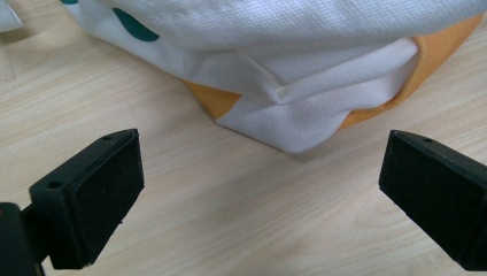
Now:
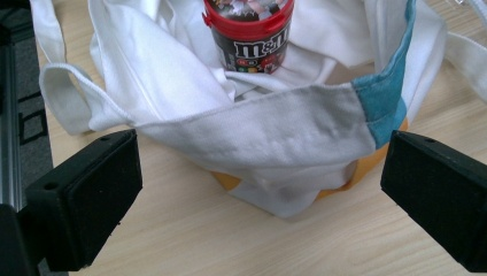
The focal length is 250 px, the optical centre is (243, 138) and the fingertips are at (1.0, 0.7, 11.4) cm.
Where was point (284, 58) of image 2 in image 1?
out of view
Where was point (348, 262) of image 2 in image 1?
[377, 211]
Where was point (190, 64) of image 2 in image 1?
out of view
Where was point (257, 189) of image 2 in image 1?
[261, 110]
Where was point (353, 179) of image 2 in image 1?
[404, 91]
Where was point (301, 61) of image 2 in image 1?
out of view
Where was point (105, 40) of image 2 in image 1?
out of view
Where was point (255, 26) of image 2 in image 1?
out of view
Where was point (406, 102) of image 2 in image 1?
out of view
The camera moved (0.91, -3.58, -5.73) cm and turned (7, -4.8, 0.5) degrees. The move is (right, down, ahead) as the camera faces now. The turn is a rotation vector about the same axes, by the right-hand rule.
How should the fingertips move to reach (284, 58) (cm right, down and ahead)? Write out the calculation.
Same point in image 1: out of view, so can't triangulate
Depth ≈ 22.2 cm
Right of the camera = (x - centre x) · depth / focal length = (284 - 243) · 22.2 / 250 = 3.6 cm
Down from the camera = (y - centre y) · depth / focal length = (58 - 138) · 22.2 / 250 = -7.1 cm
From the fingertips = (right, down, depth) - fingertips = (3.6, -7.1, 22.2) - (1.0, 0.7, 11.4) = (2.6, -7.8, 10.8) cm
Between the fingers? no
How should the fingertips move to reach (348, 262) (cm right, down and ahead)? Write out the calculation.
Same point in image 1: (377, 211)
Lens distortion: small
With the camera's turn undone = (377, 211) rotated by (-7, 4.8, -0.5) degrees = (413, 249)
Disparity in x = 413 - 348 = 65 px
Pixels from centre = 413 - 243 = 170 px
Depth = (focal length · move right - pixels from centre · move ahead) / disparity = (250 · 0.91 - 170 · (-5.73)) / 65 = (227.5 - (-974.1)) / 65 = 1201.6 / 65 = 18.5 cm
Right of the camera = (x - centre x) · depth / focal length = (348 - 243) · 18.5 / 250 = 7.8 cm
Down from the camera = (y - centre y) · depth / focal length = (262 - 138) · 18.5 / 250 = 9.2 cm
From the fingertips = (right, down, depth) - fingertips = (7.8, 9.2, 18.5) - (1.0, 0.7, 11.4) = (6.8, 8.5, 7.1) cm
Between the fingers? no
